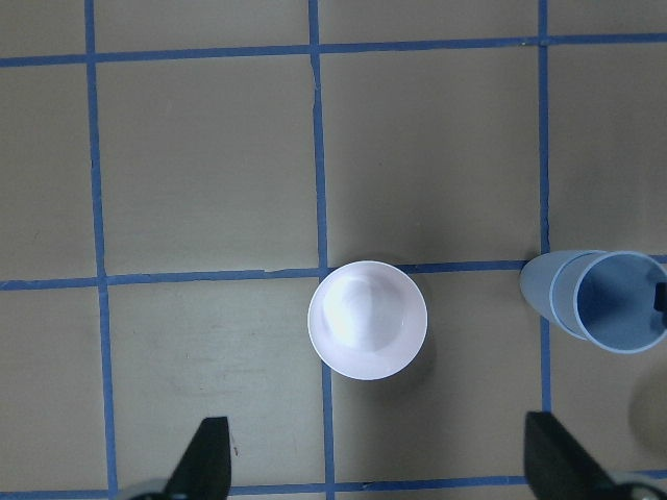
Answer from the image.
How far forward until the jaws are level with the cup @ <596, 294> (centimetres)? 31.6
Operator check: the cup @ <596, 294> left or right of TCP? right
